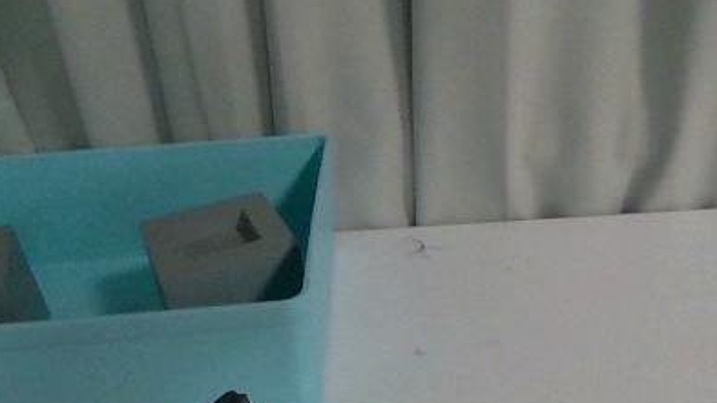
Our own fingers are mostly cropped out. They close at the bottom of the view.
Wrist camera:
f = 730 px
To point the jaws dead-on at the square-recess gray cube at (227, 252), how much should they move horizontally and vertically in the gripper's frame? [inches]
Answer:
left: 6.2, then down: 6.9
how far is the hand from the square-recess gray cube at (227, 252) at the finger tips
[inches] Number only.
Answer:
15.8
